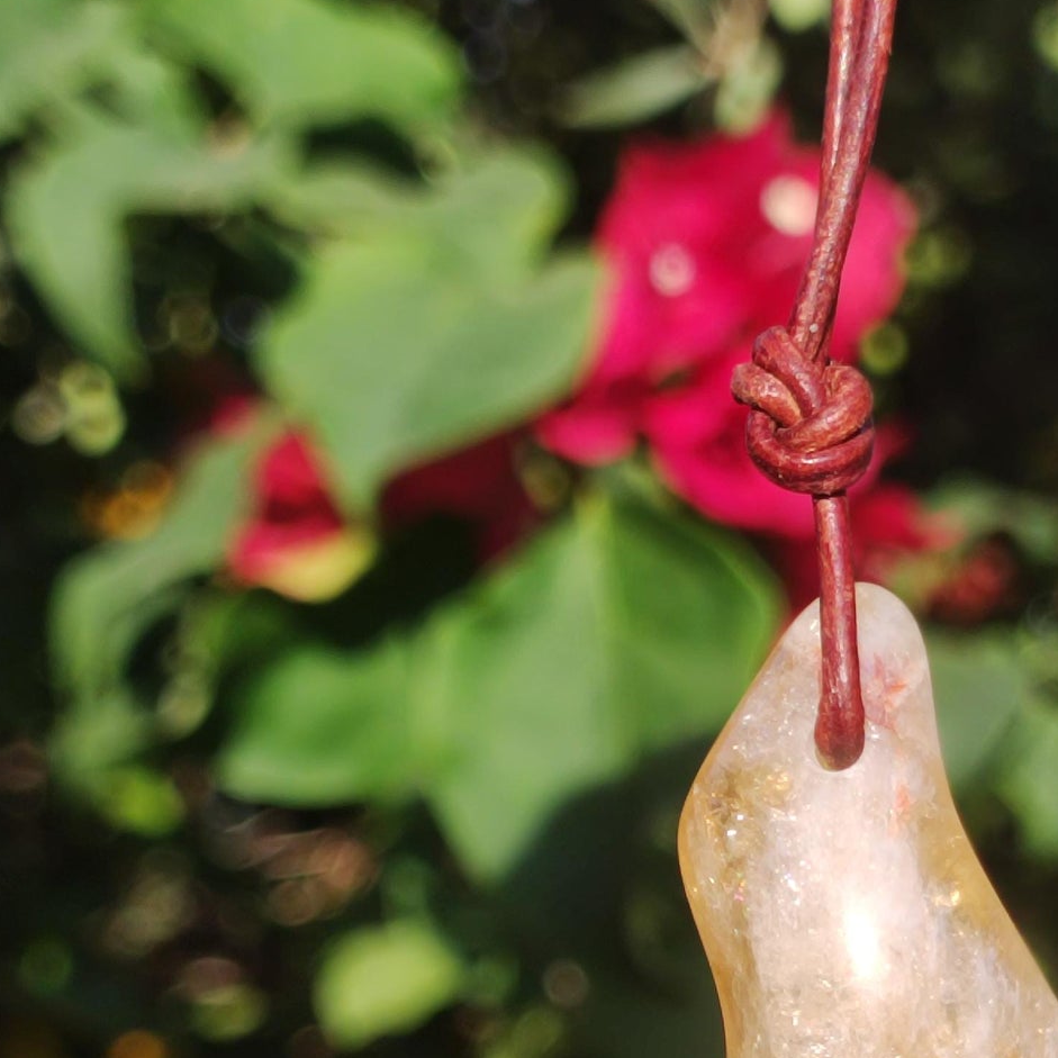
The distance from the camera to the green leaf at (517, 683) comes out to 28 centimeters.
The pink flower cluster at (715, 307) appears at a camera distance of 30 centimeters.
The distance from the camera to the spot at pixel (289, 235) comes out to 32 centimeters.
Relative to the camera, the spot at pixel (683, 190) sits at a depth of 31 centimeters.
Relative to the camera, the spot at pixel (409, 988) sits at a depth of 39 centimeters.
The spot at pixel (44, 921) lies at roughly 42 centimeters from the camera.
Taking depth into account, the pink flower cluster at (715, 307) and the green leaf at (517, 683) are 6 centimeters apart.
